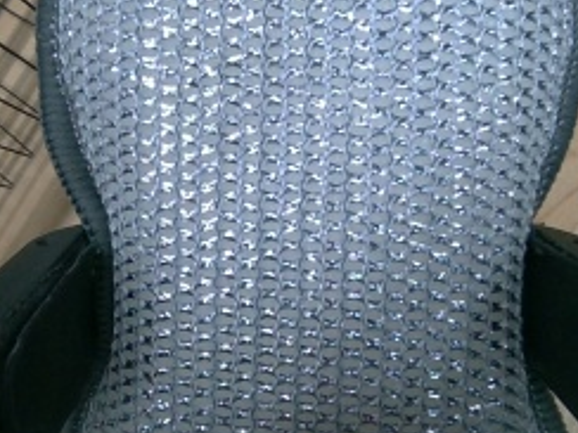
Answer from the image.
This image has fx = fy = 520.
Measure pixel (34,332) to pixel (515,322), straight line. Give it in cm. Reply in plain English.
Close to 7.3 centimeters.
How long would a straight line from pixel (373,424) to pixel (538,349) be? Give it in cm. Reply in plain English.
That's roughly 2.9 centimeters.
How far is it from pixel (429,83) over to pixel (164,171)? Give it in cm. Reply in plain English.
Approximately 4.2 centimeters.
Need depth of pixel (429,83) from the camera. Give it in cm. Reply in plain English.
Approximately 7.9 centimeters.
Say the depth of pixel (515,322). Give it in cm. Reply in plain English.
That's 8.6 centimeters.
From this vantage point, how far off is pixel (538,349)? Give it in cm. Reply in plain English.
Depth: 8.6 centimeters.
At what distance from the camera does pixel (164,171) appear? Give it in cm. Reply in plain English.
Pixel (164,171) sits about 7.8 centimeters away.
